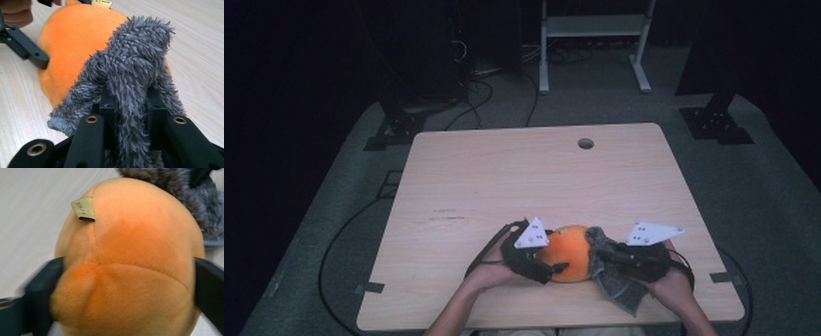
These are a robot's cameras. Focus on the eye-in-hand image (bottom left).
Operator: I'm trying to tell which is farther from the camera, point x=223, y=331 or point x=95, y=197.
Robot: point x=95, y=197
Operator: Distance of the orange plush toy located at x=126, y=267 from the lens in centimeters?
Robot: 7.0
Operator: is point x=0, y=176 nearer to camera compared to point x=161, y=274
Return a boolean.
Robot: false
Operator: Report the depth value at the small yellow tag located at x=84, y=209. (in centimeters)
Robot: 8.1
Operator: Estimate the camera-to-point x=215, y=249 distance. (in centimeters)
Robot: 20.8
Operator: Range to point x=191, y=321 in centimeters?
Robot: 8.3
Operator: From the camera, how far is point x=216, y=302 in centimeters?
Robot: 7.0
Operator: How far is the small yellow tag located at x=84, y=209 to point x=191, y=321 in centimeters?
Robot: 7.7
